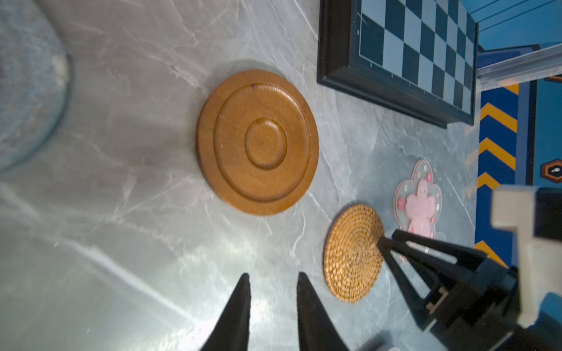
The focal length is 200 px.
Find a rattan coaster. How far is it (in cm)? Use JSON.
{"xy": [352, 255], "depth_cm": 22.7}
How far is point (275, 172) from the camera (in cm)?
16.8
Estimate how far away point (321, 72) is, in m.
0.197
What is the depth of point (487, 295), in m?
0.158
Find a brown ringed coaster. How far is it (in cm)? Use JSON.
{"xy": [256, 143], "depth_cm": 15.8}
